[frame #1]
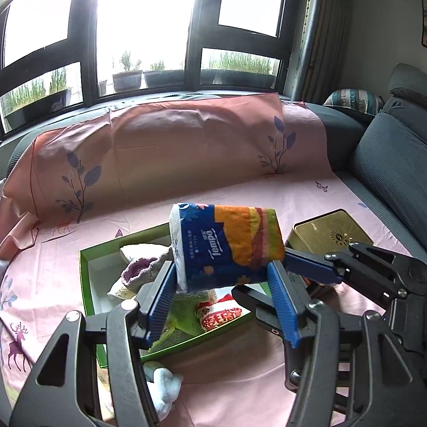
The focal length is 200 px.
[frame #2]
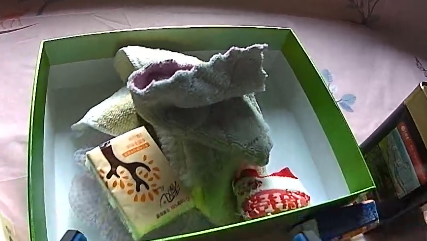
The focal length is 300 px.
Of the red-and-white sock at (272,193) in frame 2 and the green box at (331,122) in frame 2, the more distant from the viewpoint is the green box.
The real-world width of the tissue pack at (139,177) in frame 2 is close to 5.3 cm.
